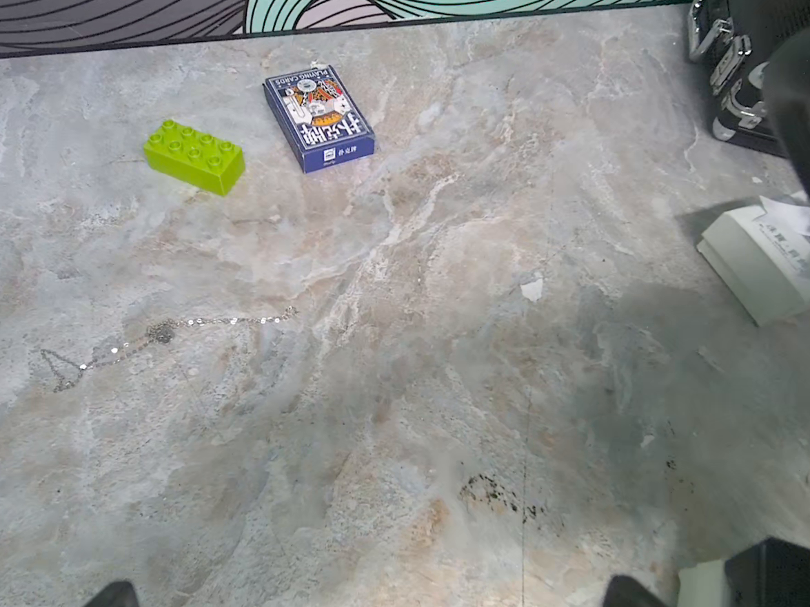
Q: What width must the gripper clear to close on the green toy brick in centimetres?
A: roughly 4 cm
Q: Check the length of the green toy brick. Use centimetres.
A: roughly 7 cm
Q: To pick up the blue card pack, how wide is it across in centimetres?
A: roughly 6 cm
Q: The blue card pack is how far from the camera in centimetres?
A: roughly 36 cm
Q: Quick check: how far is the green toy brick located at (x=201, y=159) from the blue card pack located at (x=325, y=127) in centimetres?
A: roughly 10 cm
